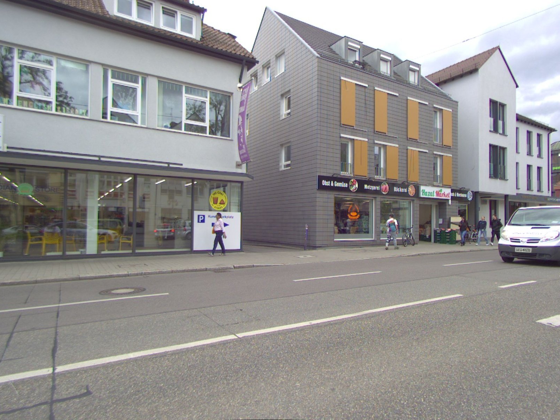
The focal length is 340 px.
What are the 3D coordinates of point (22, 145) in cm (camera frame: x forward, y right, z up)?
(1059, -809, 195)

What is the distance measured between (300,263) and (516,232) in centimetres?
776

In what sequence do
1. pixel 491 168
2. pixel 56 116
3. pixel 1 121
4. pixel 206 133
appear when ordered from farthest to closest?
pixel 491 168
pixel 206 133
pixel 56 116
pixel 1 121

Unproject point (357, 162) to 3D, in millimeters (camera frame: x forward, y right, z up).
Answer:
(18165, 4062, 2359)

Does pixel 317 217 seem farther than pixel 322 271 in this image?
Yes

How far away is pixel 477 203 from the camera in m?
29.4

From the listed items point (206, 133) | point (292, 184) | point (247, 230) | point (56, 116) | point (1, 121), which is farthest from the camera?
point (247, 230)

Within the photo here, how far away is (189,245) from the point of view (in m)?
13.7

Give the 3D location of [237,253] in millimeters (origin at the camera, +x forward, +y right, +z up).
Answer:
(13457, -1672, -1636)

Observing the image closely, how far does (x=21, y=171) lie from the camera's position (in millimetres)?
13433

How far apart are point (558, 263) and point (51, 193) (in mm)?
16647

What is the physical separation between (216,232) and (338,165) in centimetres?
746

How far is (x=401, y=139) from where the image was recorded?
20.1 meters

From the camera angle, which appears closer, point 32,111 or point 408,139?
point 32,111

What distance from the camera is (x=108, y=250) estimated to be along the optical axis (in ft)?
40.4

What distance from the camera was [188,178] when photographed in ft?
49.9

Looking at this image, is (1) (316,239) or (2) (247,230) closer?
(1) (316,239)

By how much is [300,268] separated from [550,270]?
6.77 meters

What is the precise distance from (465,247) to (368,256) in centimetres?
705

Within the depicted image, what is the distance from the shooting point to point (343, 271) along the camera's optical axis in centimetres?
945

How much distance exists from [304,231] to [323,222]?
106cm

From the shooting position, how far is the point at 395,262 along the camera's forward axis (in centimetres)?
1141

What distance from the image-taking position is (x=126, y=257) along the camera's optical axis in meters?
11.6
